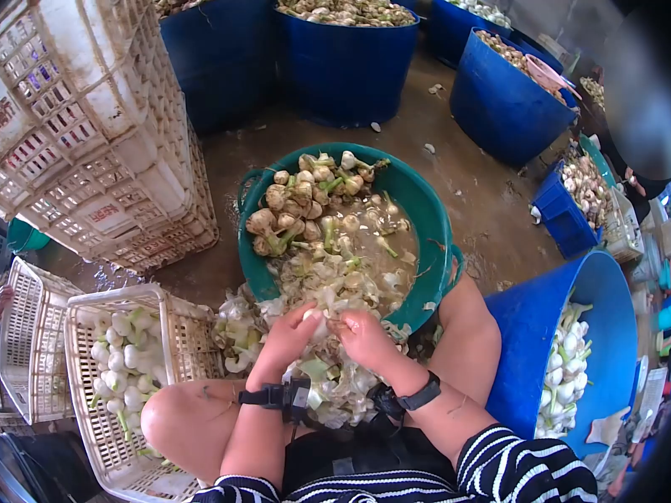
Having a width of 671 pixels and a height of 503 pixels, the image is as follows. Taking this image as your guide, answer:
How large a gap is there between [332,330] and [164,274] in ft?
2.130

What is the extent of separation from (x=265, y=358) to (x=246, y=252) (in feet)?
1.043

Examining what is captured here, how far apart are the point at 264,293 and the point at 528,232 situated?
3.908ft

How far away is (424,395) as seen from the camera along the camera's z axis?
0.297 metres

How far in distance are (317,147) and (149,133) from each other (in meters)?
0.498

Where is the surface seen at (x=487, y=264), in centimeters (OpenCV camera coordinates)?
(58.0, 4.9, 85.4)

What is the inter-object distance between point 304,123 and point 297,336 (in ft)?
2.987

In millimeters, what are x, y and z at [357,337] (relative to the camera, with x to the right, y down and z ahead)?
(32, 120, 349)

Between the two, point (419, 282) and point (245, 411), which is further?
point (419, 282)

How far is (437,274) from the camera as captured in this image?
64.9cm

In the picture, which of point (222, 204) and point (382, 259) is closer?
point (382, 259)

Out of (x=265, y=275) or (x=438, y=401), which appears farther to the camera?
(x=265, y=275)

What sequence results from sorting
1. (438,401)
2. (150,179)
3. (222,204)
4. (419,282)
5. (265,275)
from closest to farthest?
(438,401) → (150,179) → (265,275) → (419,282) → (222,204)

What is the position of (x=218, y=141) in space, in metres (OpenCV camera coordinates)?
(-0.474, -0.461, 0.922)

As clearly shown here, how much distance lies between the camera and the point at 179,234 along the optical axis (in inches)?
24.06

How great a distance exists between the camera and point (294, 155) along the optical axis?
0.690m

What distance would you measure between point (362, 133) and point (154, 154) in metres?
0.858

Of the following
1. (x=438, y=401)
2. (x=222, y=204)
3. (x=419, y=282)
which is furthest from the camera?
(x=222, y=204)

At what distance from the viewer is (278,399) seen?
306mm

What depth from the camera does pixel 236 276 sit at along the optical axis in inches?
28.96

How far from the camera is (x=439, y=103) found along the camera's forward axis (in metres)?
1.204

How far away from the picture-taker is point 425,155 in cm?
102.0

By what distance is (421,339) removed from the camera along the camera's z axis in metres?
0.724
